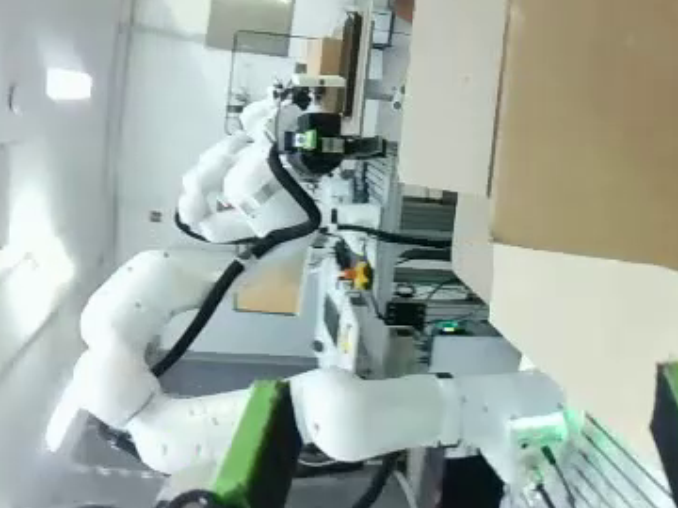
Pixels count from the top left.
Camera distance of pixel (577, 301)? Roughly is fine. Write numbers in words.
Fifty centimetres
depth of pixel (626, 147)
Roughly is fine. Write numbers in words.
Thirty-eight centimetres
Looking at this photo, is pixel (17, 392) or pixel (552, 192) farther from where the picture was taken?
Pixel (17, 392)
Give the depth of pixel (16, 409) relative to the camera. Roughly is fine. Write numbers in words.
Three hundred thirty-eight centimetres
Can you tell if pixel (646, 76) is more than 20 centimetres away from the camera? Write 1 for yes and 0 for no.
1
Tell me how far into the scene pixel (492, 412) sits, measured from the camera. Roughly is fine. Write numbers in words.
Ninety-four centimetres
